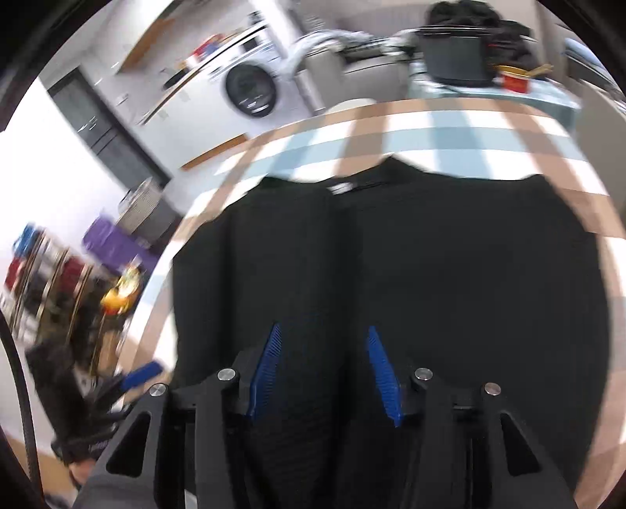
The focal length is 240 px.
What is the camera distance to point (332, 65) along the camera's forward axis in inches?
40.49

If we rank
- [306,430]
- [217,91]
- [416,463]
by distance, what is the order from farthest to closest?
[217,91]
[306,430]
[416,463]

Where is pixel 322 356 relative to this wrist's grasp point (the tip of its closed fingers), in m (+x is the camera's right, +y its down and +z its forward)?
(-0.002, 0.022, 0.030)

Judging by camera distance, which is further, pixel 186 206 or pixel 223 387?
pixel 186 206

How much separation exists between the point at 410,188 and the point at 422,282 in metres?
0.107

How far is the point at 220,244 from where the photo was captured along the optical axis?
238mm

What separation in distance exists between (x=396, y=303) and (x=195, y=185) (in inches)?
94.68

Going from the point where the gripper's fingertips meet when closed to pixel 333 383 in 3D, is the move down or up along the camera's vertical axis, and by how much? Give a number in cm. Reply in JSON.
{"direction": "down", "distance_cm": 4.0}

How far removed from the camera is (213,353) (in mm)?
184

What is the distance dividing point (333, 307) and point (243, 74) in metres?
1.937

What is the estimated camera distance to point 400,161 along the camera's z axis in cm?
26.0

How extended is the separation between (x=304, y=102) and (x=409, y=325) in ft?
6.001

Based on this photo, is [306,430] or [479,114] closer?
[306,430]

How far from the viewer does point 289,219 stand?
0.757 feet

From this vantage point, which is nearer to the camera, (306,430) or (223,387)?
(223,387)

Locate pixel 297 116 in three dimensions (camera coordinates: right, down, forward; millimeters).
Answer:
(-198, -1201, 1573)

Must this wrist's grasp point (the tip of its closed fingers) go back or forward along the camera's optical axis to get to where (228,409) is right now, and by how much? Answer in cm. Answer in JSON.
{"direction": "back", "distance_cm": 7.1}

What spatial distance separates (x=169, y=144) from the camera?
2091mm

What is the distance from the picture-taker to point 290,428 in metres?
0.131

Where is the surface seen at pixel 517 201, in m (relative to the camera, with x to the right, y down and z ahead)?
(0.193, -0.069, 0.172)

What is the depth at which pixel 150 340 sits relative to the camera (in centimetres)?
26.6

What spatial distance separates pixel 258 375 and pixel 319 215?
6.89 inches

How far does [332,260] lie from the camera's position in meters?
0.200

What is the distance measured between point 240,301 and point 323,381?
107mm

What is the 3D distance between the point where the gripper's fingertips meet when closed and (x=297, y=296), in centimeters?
6.4

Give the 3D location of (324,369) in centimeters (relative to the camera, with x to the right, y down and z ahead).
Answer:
(0.1, 6.7, 15.4)

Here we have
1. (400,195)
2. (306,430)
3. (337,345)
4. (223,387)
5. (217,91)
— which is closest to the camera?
(223,387)
